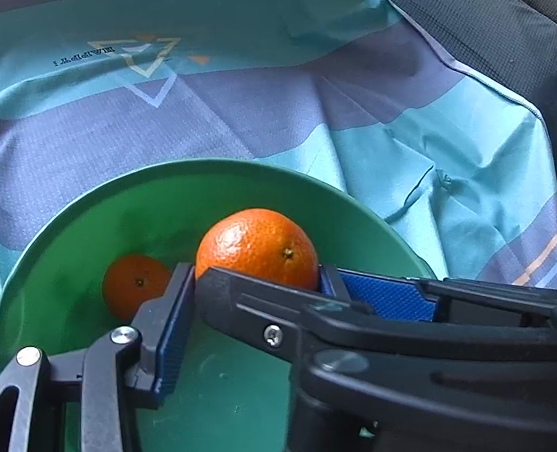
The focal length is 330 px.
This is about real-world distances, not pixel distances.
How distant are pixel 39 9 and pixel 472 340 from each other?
22.16 inches

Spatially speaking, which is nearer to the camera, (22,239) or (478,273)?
(22,239)

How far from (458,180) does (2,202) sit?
1.629ft

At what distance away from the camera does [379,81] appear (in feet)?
1.551

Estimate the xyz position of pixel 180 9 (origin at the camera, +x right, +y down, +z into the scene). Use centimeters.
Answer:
(-15.1, -33.5, 42.1)

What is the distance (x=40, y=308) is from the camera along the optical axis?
0.126 meters

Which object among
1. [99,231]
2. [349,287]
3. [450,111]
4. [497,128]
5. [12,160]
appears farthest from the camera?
[450,111]

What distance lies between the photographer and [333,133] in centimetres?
37.5

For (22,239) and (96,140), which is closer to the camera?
(22,239)

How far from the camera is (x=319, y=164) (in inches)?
12.17

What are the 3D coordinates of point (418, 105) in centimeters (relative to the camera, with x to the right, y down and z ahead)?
(21.9, -18.0, 45.6)

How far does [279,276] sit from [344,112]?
0.371 meters

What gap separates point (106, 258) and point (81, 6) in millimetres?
430

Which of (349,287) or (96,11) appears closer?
(349,287)

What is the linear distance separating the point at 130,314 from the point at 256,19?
0.487m

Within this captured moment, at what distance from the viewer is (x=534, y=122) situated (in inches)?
13.72

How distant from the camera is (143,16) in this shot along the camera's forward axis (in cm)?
40.2

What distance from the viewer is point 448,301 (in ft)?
0.341

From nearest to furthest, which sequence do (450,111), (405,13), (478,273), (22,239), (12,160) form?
(22,239) < (12,160) < (478,273) < (450,111) < (405,13)

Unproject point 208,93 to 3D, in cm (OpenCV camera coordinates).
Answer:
(-8.0, -15.0, 35.2)

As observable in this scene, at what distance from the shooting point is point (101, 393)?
56 mm

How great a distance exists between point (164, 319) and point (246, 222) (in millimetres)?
41

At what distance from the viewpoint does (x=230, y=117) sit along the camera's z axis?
33.4cm
